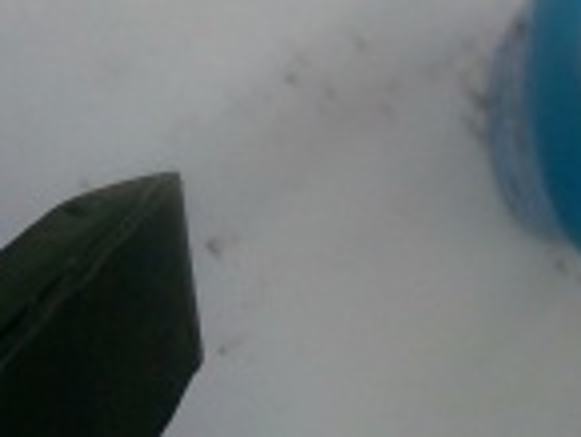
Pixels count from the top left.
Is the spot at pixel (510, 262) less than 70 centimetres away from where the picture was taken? Yes
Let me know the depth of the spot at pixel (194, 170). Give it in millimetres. The camera is 373 millimetres from the spot at pixel (194, 170).
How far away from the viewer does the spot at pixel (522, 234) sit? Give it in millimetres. Close to 353 millimetres.
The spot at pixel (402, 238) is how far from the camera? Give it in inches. Its depth is about 14.2 inches.
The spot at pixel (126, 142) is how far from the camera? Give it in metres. 0.376 metres, roughly.
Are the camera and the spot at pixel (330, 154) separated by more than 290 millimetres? Yes
